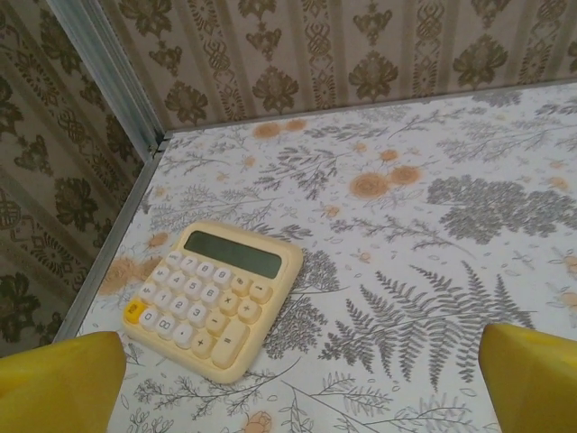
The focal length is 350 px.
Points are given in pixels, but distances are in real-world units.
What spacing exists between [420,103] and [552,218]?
9.05 inches

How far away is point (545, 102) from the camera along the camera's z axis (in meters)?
0.425

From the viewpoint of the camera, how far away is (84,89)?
45.9 centimetres

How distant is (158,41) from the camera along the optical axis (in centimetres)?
48.2

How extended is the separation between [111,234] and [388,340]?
34.8cm

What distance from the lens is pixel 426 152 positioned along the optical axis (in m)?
0.402

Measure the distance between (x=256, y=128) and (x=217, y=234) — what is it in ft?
0.715

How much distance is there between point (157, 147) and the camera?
57.3cm

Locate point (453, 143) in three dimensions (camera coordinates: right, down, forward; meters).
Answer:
(0.187, -0.084, 0.403)

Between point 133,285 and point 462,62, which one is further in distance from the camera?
point 462,62

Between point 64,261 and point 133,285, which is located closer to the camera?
point 133,285

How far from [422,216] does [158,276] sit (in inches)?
9.99

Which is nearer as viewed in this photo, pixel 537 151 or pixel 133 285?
pixel 133 285

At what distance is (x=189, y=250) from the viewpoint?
13.21 inches

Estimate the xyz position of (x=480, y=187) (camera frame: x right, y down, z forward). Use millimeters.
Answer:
(190, -30, 352)

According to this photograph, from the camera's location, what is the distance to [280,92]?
525 millimetres

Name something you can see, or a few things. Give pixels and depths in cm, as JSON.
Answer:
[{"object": "cream calculator", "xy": [216, 293], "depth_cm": 29.1}]

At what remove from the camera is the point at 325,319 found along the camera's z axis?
0.285 m
